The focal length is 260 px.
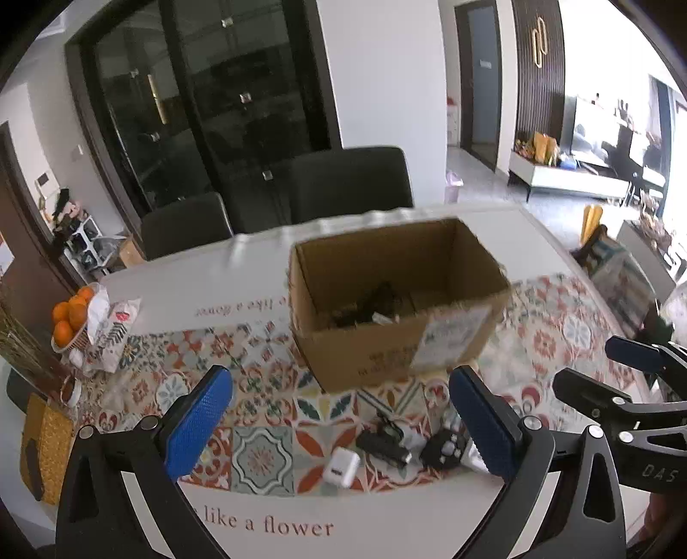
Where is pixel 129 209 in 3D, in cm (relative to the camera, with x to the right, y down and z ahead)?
(-150.8, -59.0, 136.6)

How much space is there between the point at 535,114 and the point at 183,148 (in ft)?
9.812

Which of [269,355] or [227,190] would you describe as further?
[227,190]

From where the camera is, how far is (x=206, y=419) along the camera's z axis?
0.084 metres

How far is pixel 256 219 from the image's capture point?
166.5 cm

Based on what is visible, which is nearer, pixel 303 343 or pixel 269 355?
pixel 303 343

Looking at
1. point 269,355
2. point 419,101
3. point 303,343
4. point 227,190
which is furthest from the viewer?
point 227,190

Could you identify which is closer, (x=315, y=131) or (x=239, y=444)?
(x=239, y=444)

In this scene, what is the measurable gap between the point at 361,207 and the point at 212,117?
1.129 metres

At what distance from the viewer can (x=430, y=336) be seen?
26.6 centimetres

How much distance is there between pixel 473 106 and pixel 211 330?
3.834m

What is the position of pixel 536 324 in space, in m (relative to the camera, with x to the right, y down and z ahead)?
(0.339, 0.056, 0.365)

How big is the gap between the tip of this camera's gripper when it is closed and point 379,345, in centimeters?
14.1

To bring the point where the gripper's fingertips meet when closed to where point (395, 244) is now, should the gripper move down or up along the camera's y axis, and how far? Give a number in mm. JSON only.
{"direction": "up", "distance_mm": 101}

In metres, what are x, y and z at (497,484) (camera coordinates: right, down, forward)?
(0.199, 0.243, 0.223)

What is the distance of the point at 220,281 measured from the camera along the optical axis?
1.831 feet

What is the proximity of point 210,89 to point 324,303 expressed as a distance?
1447mm

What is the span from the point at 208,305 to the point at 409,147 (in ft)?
4.308

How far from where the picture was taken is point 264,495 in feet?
0.849

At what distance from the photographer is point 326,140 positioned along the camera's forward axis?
4.234 feet

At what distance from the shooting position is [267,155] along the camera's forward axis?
1.358m

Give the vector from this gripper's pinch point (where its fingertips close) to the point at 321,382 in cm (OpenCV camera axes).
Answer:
(-2.4, 8.0, 19.0)

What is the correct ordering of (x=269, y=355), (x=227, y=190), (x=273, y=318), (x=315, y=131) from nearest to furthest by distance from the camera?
(x=269, y=355)
(x=273, y=318)
(x=315, y=131)
(x=227, y=190)

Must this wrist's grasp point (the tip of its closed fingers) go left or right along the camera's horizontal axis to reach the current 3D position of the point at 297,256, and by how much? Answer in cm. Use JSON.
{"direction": "left", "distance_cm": 5.7}

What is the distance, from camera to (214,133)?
1.202 m

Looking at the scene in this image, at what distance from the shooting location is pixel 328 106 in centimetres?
108.7

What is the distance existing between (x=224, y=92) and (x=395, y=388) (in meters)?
1.576
